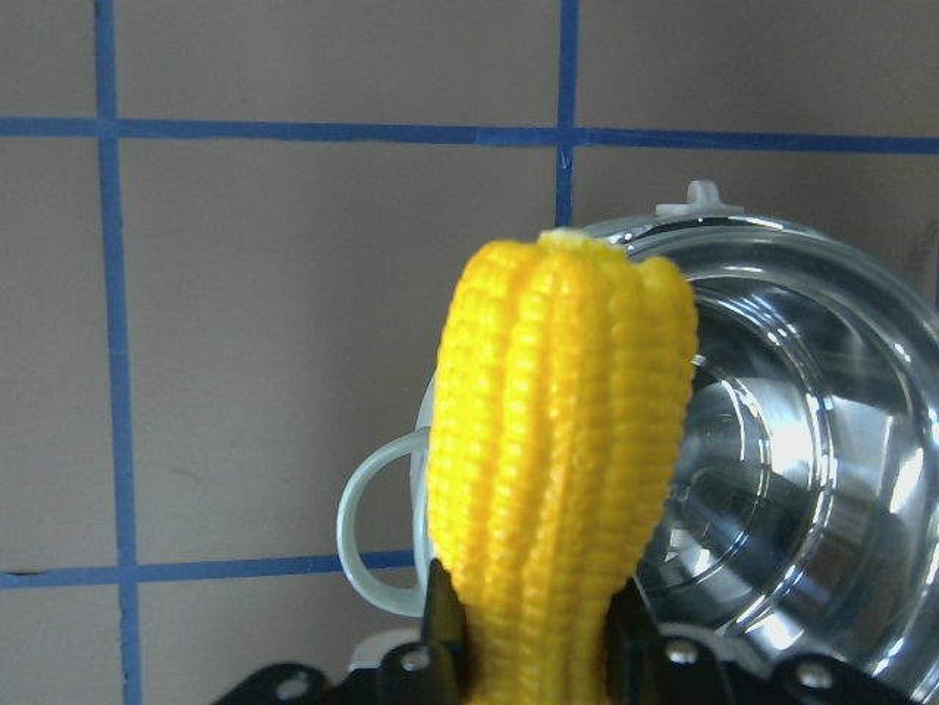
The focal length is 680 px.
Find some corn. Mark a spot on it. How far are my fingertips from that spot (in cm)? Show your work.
Where the fingertips would meet: pixel (525, 598), depth ≈ 16.0 cm
Corn: pixel (568, 341), depth ≈ 12.3 cm
Ahead = object depth − fingertip depth = 12.3 − 16.0 = -3.7 cm
Right of the fingertips ≈ 0.5 cm
Down from the fingertips ≈ -6.0 cm
Distance = √(ahead² + right² + down²) = √((-3.7)² + 0.5² + (-6.0)²) = 7.1 cm
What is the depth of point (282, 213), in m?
0.365
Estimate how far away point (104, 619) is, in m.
0.372
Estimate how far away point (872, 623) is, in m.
0.313
